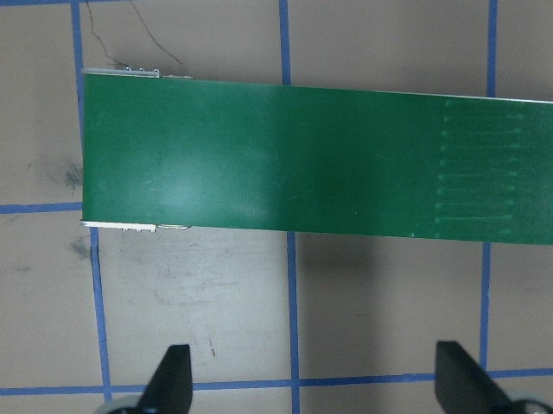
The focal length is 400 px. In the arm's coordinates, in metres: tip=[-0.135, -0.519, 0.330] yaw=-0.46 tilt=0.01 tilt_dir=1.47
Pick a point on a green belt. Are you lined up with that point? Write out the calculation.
Green belt: at (183, 151)
Where the gripper would land: (289, 228)
Offset right in the image ≈ -0.111 m
Offset up in the image ≈ 0.093 m
Image right, in the arm's axes = (cos(yaw), sin(yaw)) = (cos(-0.46), sin(-0.46)) = (0.896, -0.444)
Image up, in the arm's axes = (-sin(yaw), cos(yaw)) = (0.444, 0.896)
Move = offset right × image right + offset up × image up = -0.111 × (0.896, -0.444) + 0.093 × (0.444, 0.896) = (-0.058, 0.133) m
Goal = tip + move = (-0.135, -0.519) + (-0.058, 0.133) = (-0.193, -0.386) m
Length of the move = √((-0.058)² + 0.133²) = 0.145 m
Lined up (within 0.02 m)? 0.145 ≥ 0.02, so no
